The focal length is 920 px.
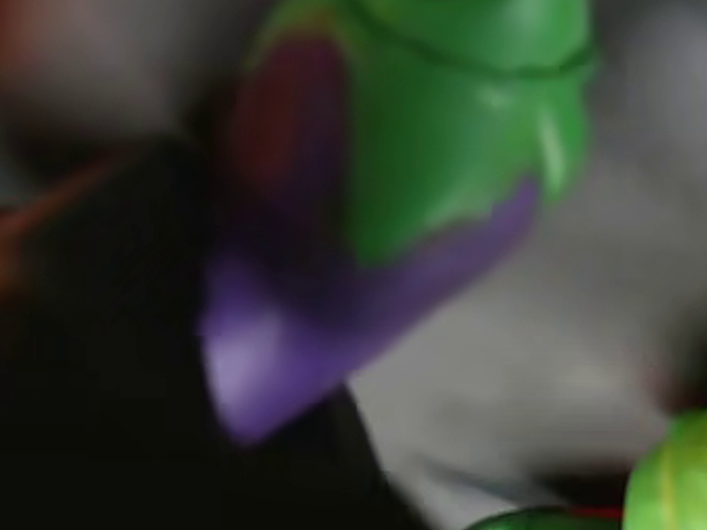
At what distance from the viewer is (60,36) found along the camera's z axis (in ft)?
0.370

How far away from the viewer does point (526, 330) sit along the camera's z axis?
5.28 inches

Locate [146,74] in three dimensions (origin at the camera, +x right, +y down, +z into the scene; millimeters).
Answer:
(-27, -25, 114)

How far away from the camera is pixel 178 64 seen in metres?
0.112

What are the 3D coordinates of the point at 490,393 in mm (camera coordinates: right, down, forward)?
(23, 21, 149)

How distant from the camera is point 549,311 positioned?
0.129m

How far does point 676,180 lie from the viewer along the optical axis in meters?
0.106

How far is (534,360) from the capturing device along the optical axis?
139mm

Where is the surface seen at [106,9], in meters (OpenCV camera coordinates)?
(-0.031, -0.032, 0.107)

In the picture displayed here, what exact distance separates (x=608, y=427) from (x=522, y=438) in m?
0.016

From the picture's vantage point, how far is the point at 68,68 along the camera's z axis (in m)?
0.117

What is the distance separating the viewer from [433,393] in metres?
0.152

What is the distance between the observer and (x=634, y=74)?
9.6cm
